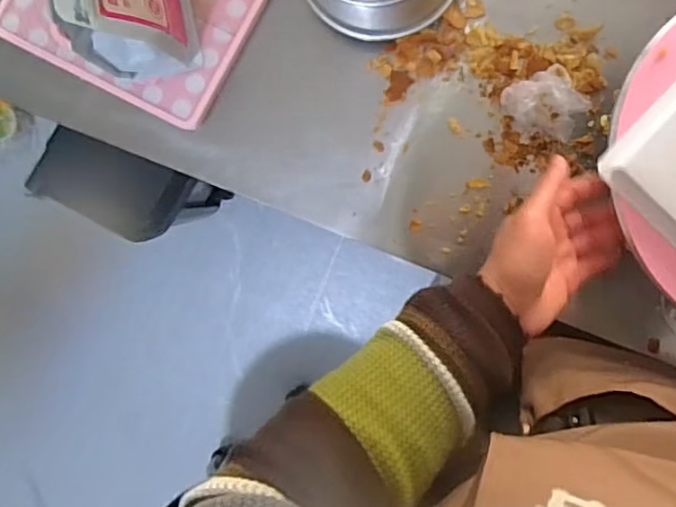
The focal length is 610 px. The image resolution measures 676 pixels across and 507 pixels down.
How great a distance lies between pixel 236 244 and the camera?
1.359 metres

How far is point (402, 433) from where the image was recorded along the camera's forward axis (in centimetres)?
40.1

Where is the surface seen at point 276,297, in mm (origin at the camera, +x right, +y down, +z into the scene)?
(-115, 79, 1369)

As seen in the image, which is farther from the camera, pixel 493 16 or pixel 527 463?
pixel 493 16

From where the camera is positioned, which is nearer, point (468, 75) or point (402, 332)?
point (402, 332)

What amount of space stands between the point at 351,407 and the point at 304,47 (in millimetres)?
344

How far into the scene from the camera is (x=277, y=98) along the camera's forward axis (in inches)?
23.54

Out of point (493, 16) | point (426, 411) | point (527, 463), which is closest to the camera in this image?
point (527, 463)

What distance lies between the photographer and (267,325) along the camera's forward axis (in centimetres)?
139.4

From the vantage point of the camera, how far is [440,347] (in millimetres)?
412

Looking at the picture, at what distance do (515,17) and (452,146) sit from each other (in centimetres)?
14.4

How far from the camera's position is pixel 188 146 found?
612 millimetres

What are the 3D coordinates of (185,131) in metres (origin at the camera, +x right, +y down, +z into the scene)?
(-0.140, -0.121, 0.608)

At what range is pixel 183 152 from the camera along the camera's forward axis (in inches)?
24.13

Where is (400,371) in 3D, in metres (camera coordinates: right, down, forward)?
(0.044, 0.073, 0.415)

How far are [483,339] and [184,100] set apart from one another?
1.233 ft

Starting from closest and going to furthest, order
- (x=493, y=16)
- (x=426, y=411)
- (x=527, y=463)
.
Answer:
(x=527, y=463), (x=426, y=411), (x=493, y=16)

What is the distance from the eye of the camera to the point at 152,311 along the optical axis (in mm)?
1460

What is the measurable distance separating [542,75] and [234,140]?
0.304 meters

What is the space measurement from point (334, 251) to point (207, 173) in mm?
716

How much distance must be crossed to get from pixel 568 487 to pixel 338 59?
431mm

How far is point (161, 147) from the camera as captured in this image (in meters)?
0.611

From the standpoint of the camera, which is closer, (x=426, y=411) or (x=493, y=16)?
(x=426, y=411)
